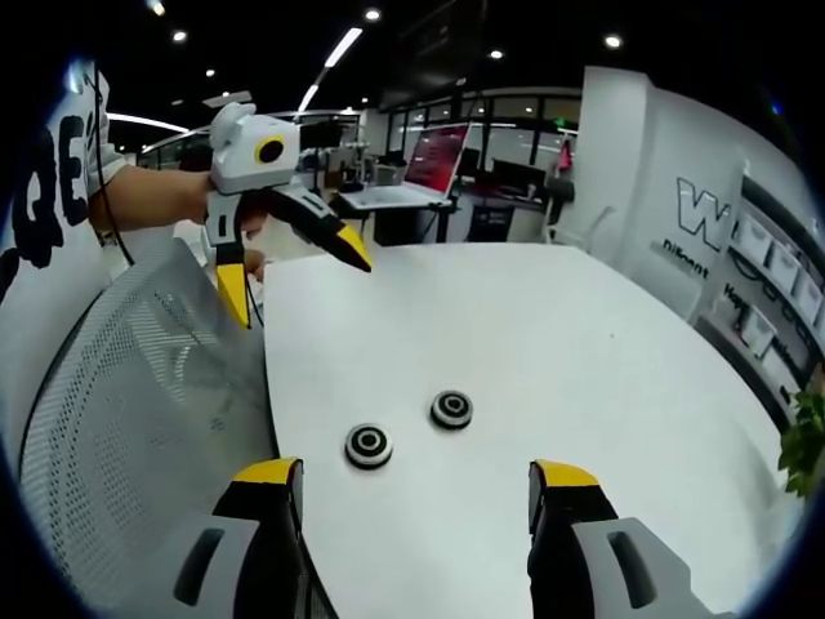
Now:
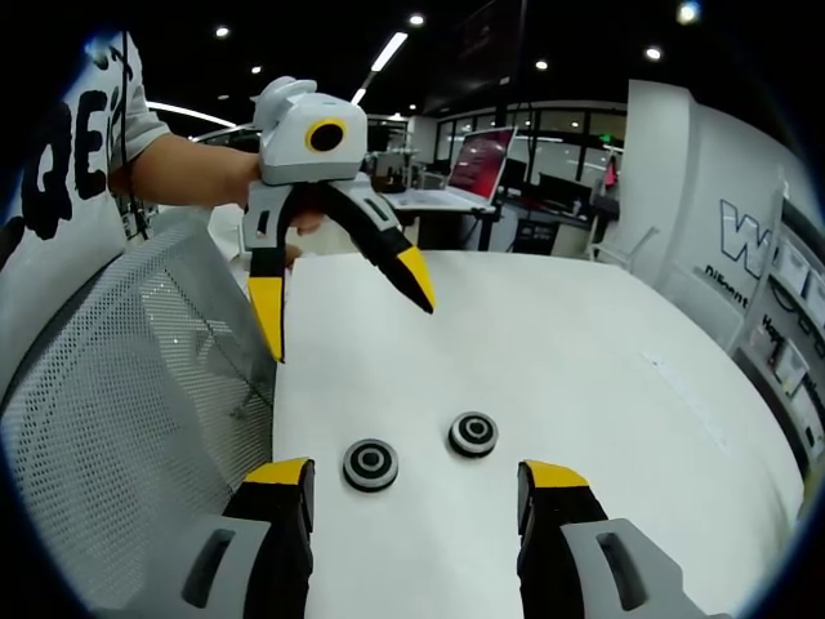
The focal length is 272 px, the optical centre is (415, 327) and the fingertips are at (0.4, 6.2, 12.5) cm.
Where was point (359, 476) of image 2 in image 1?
[359, 455]
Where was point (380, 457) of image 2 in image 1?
[377, 437]
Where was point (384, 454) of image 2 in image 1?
[380, 435]
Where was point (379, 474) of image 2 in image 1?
[377, 452]
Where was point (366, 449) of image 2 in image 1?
[364, 432]
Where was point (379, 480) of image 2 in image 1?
[377, 457]
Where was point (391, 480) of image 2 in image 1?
[387, 457]
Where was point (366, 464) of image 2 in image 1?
[365, 445]
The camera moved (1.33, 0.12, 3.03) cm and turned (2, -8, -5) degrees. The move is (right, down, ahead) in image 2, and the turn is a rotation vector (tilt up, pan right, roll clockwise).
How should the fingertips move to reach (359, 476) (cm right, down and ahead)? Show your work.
Same point in image 1: (359, 455)
Lens distortion: significant, but it mostly cancels in the depth
Corrected for the turn = (359, 455) rotated by (-2, 8, 5) degrees = (386, 460)
Shift in x = 386 - 359 = 27 px
Pixels from centre = 386 - 415 = -29 px
Depth = (focal length · move right - pixels from centre · move ahead) / shift = (272 · 1.33 - (-29) · 3.03) / 27 = (361.76 - (-87.87)) / 27 = 449.63 / 27 = 16.7 cm
Right of the camera ≈ -4.0 cm
Down from the camera ≈ 10.4 cm
From the fingertips = (right, down, depth) - fingertips = (-4.0, 10.4, 16.7) - (0.4, 6.2, 12.5) = (-4.4, 4.2, 4.2) cm
Would closing now pinch that exact spot? no
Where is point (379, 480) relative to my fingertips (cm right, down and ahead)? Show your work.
Same point in image 1: (377, 457)
Lens distortion: significant, but it mostly cancels in the depth
Corrected for the turn = (377, 457) rotated by (-2, 8, 5) degrees = (403, 465)
Shift in x = 403 - 379 = 24 px
Pixels from centre = 403 - 415 = -12 px
Depth = (focal length · move right - pixels from centre · move ahead) / shift = (272 · 1.33 - (-12) · 3.03) / 24 = (361.76 - (-36.36)) / 24 = 398.12 / 24 = 16.6 cm
Right of the camera ≈ -2.5 cm
Down from the camera ≈ 10.6 cm
From the fingertips = (right, down, depth) - fingertips = (-2.5, 10.6, 16.6) - (0.4, 6.2, 12.5) = (-2.9, 4.4, 4.1) cm
Would closing now pinch that exact spot? no
